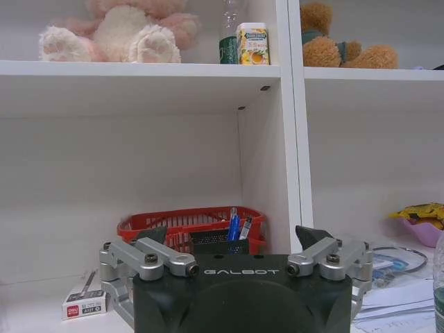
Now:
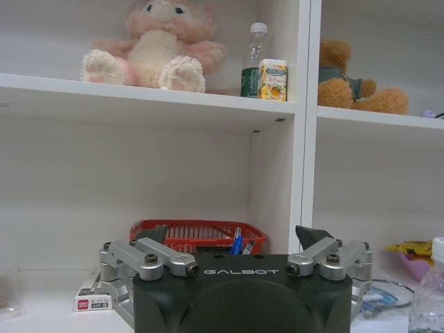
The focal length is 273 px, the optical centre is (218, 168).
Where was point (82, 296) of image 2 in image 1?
[71, 302]
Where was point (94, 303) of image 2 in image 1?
[84, 308]
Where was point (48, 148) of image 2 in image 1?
[19, 149]
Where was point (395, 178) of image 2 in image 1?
[389, 144]
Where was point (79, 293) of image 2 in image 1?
[68, 299]
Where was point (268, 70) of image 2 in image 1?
[246, 35]
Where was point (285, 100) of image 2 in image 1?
[268, 64]
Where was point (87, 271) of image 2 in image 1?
[75, 277]
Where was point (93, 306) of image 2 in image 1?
[84, 311]
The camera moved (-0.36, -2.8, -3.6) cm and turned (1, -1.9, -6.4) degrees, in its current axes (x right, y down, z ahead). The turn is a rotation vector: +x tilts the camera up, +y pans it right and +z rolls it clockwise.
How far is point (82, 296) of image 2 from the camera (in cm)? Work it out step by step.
Match in image 1: (71, 302)
Lens distortion: small
Without the rotation = (71, 302) rotated by (-1, 1.9, 6.4) degrees = (67, 289)
Disparity in x = 67 − 82 = -15 px
Pixels from centre = 67 − 218 = -151 px
Depth = (focal length × move right − pixels from centre × move ahead) / disparity = (273 × (-0.36) − (-151) × (-3.6)) / (-15) = (-98.28 − 543.6) / (-15) = -641.88 / (-15) = 42.8 cm
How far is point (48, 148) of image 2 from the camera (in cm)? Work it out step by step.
Match in image 1: (19, 149)
Lens distortion: small
Without the rotation = (19, 149) rotated by (-1, 1.9, 6.4) degrees = (36, 133)
Disparity in y = 133 − 148 = -15 px
Pixels from centre = 133 − 168 = -35 px
Depth = (focal length × move down − pixels from centre × move ahead) / disparity = (273 × (-2.8) − (-35) × (-3.6)) / (-15) = (-764.4 − 126) / (-15) = -890.4 / (-15) = 59.4 cm
